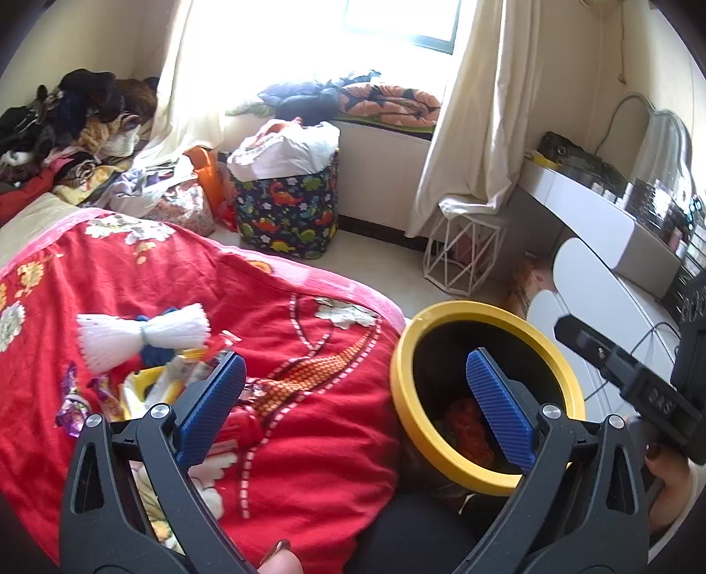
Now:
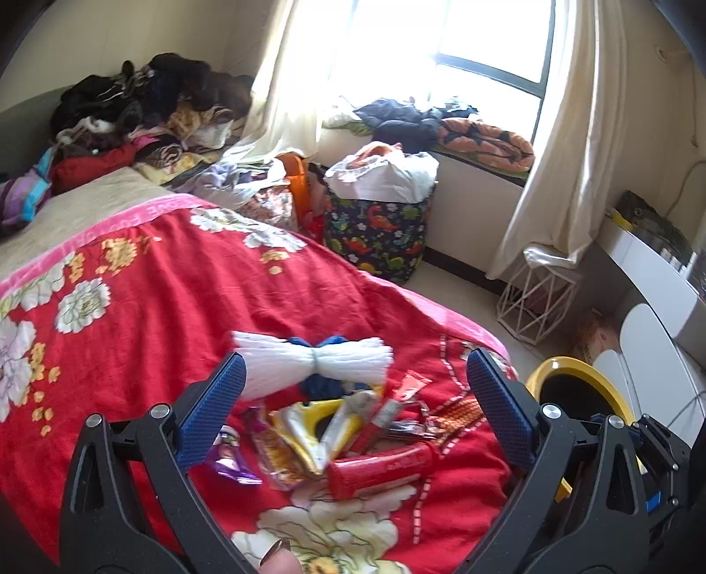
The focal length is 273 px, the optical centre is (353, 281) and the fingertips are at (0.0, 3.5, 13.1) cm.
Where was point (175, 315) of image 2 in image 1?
[61, 315]
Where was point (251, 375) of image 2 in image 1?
[93, 351]
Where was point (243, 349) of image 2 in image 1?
[84, 328]
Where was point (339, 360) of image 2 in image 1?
[160, 329]
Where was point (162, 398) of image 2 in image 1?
[50, 385]
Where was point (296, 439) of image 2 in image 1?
[126, 404]
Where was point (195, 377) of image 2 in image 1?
[68, 363]
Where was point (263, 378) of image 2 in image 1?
[102, 352]
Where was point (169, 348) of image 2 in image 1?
[56, 344]
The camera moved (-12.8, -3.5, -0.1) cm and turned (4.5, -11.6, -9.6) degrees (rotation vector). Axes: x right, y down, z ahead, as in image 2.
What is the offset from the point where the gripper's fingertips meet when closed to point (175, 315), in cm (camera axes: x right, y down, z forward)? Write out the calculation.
In image 1: (61, 315)
Lens distortion: too large to triangulate
Depth ≈ 25.4 cm
Right of the camera ≈ -19.7 cm
Down from the camera ≈ 3.8 cm
From the fingertips = (right, down, depth) − fingertips = (-19.7, 3.8, 25.4) − (0.0, 3.5, 13.1) = (-19.7, 0.3, 12.3) cm
If I closed now, would that point be between the fingertips? no
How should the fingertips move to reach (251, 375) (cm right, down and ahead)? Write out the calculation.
In image 1: (93, 351)
Lens distortion: too large to triangulate
Depth ≈ 19.3 cm
Right of the camera ≈ -7.9 cm
Down from the camera ≈ 7.4 cm
From the fingertips = (right, down, depth) − fingertips = (-7.9, 7.4, 19.3) − (0.0, 3.5, 13.1) = (-7.9, 3.9, 6.2) cm
If I closed now, would that point be between the fingertips? no
